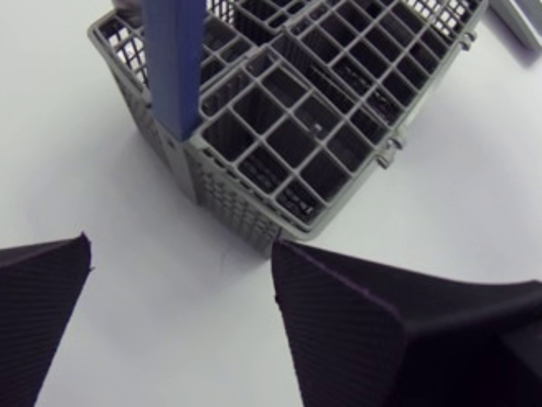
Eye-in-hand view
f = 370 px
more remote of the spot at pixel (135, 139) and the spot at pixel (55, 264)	the spot at pixel (135, 139)
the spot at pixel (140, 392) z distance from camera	226 mm
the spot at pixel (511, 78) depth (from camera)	341 mm
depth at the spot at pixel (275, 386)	240 mm
